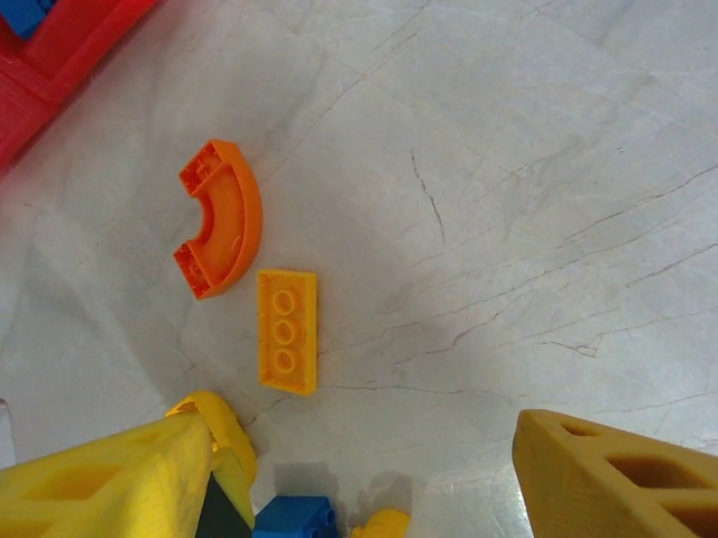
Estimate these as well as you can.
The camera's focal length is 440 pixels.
From the blue brick at 294,519 to pixel 644,35 it is 27 centimetres.
The estimated distance from pixel 108,160 to pixel 74,140 is 4 centimetres.
When pixel 108,160 and the blue brick at 294,519 are compared by distance to the camera, the closer is the blue brick at 294,519.
Straight-line distance, pixel 65,408 to the yellow-orange brick at 287,331: 25 centimetres.
The segment joining pixel 415,429 and pixel 643,45 has a length of 19 centimetres.
When pixel 415,429 and pixel 75,475 are compared by camera distance, the farther is pixel 415,429.
